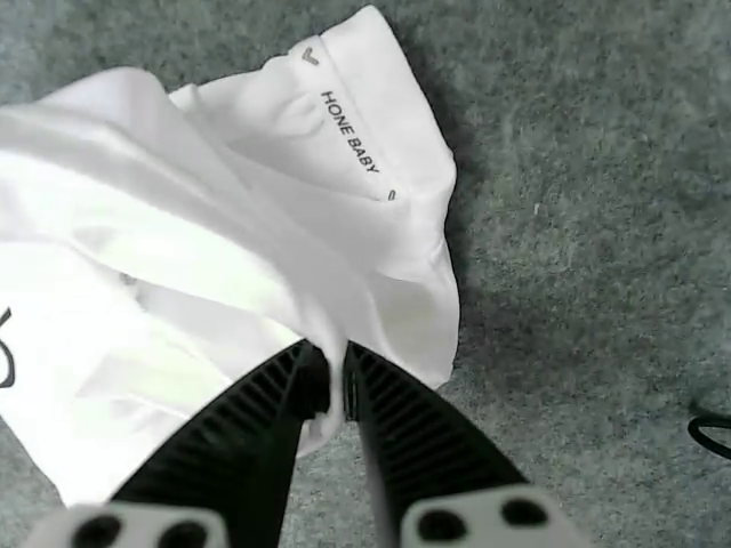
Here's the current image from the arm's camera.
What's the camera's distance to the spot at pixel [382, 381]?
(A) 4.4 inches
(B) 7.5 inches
A

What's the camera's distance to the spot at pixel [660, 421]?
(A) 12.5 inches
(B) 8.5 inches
B

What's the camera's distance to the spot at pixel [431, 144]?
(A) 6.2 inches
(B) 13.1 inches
A

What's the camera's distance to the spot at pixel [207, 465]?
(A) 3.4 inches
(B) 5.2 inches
A

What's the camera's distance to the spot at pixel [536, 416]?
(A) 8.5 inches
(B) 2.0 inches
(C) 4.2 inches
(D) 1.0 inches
A

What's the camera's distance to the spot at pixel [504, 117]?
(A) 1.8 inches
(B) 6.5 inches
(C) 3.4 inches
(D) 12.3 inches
B

